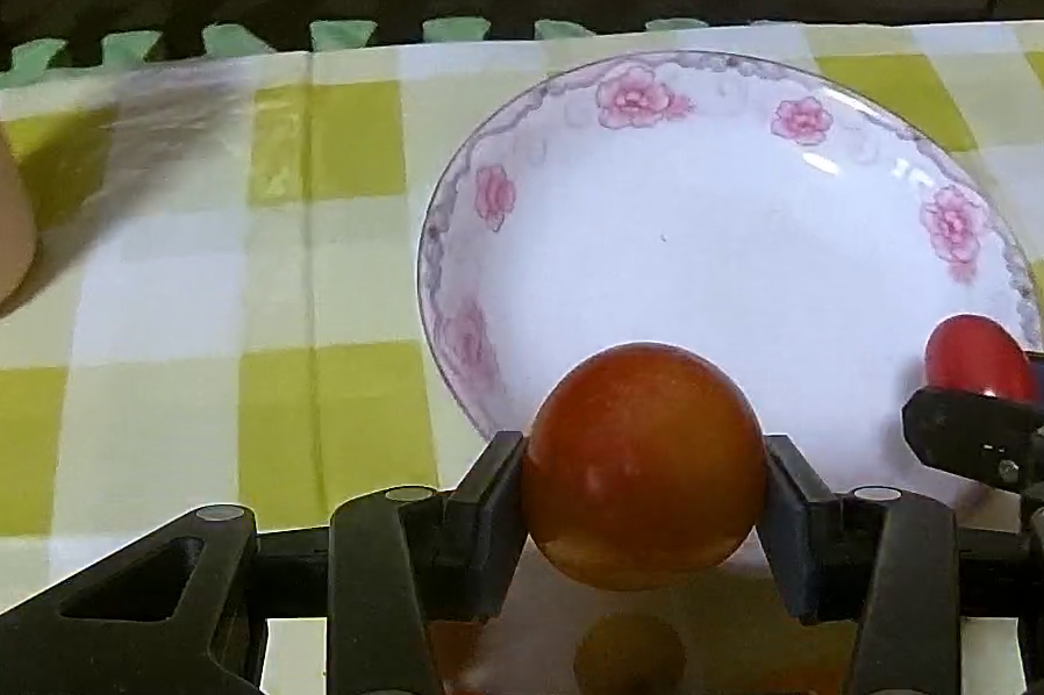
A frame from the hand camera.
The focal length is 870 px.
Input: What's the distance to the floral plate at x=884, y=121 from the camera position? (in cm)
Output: 28.8 cm.
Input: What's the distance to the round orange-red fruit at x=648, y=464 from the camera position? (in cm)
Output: 12.7 cm.
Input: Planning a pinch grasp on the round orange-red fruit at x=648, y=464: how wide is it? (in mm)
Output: 38 mm.
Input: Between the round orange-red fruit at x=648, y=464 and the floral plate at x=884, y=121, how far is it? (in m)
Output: 0.196 m.
